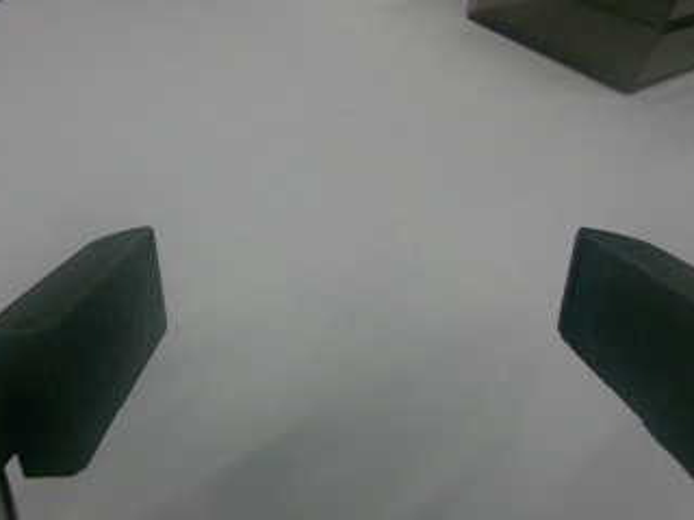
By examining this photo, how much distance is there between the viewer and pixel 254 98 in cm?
24.3

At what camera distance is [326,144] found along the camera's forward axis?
0.710ft

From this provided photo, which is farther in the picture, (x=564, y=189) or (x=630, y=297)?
(x=564, y=189)

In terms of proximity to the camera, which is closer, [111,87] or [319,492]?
[319,492]

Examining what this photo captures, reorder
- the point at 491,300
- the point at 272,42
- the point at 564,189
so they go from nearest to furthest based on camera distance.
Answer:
the point at 491,300, the point at 564,189, the point at 272,42

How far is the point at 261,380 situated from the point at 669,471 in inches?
4.20

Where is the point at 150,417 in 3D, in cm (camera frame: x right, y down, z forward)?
(-5.0, 4.0, 11.8)

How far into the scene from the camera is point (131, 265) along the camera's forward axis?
84mm

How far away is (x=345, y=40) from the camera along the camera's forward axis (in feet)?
1.005

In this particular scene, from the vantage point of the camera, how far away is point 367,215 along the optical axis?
183 mm

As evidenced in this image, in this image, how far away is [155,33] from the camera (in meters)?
0.295

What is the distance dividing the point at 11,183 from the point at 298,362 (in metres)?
0.141

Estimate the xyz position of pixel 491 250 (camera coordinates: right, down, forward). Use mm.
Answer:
(53, -4, 174)

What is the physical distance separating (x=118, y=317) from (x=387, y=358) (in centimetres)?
8.0

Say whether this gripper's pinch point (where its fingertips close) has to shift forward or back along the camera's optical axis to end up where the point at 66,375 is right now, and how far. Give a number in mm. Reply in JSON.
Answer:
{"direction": "back", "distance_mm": 48}

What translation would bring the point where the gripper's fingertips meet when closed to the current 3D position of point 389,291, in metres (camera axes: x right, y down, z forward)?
(0.008, 0.008, 0.044)

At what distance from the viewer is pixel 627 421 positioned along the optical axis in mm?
129

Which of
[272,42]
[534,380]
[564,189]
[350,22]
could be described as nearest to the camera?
[534,380]

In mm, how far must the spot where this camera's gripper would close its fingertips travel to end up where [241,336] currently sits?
50

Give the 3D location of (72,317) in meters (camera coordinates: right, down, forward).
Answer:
(-0.039, 0.008, 0.066)

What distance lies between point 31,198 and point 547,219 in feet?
0.659

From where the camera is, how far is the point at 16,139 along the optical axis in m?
0.201

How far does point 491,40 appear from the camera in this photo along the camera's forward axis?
32.0cm

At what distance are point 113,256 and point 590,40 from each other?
0.967 ft

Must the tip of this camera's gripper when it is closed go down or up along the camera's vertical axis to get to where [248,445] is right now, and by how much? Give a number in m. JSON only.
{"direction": "down", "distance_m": 0.044}

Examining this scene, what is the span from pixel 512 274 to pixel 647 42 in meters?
0.178

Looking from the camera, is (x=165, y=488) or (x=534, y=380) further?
(x=534, y=380)
